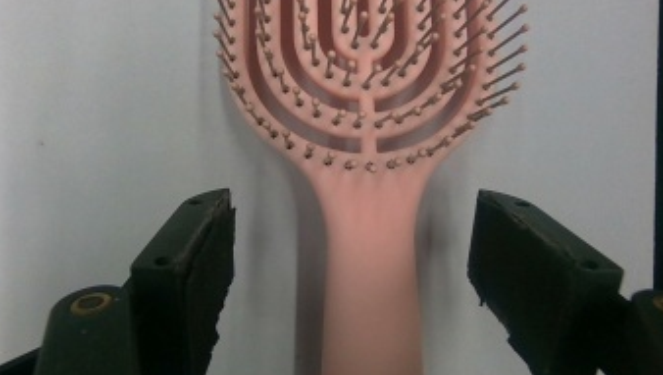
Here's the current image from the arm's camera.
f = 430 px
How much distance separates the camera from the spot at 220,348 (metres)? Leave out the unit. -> 0.120
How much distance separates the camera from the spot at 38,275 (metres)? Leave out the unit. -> 0.119
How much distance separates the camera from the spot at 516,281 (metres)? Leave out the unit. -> 0.080
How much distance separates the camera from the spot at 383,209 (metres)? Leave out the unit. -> 0.096
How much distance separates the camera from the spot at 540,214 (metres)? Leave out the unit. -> 0.084
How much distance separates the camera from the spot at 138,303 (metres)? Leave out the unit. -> 0.064
